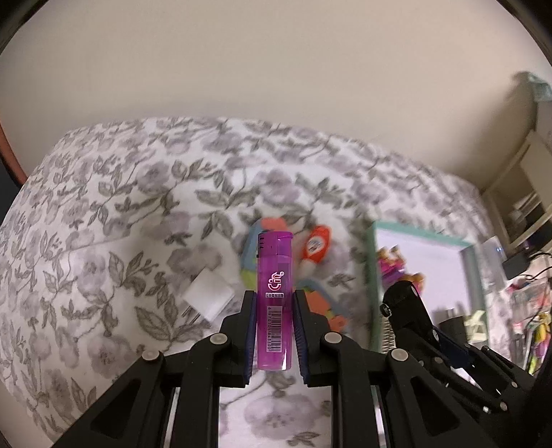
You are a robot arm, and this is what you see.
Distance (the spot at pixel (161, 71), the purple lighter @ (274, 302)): 53 centimeters
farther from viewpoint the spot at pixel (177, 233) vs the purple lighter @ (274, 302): The spot at pixel (177, 233)
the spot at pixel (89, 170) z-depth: 33 centimeters
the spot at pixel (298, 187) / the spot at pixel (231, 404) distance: 30 centimeters
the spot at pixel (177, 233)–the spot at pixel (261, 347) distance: 21 centimeters
